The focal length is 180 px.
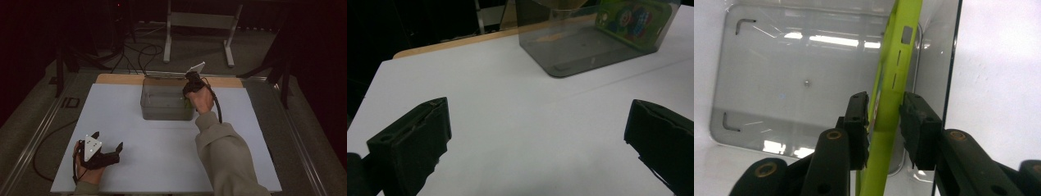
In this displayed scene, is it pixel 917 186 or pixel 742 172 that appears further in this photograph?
pixel 742 172

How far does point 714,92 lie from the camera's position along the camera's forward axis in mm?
205

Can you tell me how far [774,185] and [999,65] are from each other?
0.682 feet

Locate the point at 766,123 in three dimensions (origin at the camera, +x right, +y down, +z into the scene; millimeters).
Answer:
(-113, 28, 198)

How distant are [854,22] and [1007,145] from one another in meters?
0.197

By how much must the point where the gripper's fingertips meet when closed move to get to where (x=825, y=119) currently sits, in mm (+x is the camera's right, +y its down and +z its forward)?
(-54, 16, 79)

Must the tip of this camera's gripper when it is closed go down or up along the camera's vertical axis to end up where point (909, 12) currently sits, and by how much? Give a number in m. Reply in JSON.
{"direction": "up", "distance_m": 0.050}

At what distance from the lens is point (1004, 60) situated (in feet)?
0.570

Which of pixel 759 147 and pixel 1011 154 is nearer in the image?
pixel 1011 154

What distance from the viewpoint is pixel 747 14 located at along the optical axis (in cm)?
20.2

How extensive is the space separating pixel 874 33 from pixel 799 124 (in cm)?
12.6

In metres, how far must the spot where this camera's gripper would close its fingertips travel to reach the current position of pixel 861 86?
0.079

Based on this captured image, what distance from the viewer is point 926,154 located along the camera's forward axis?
0.075 m

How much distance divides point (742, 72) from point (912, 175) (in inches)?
8.60

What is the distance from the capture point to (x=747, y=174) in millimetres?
54

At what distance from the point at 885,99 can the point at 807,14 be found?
0.157 metres

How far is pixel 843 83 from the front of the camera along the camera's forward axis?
19.0cm

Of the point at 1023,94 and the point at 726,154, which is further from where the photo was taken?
the point at 726,154

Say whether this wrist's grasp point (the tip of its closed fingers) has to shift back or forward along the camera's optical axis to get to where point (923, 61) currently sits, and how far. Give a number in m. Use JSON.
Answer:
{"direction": "forward", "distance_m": 0.065}

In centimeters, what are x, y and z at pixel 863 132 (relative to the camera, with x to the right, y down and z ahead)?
(-0.1, 1.5, 7.7)

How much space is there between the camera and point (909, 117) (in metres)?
0.083

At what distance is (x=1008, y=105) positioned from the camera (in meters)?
0.173

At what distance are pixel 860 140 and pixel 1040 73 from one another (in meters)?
0.198

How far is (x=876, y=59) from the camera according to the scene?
0.610 ft

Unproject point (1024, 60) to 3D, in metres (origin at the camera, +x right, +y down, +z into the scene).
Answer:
(0.154, -0.037, 0.172)
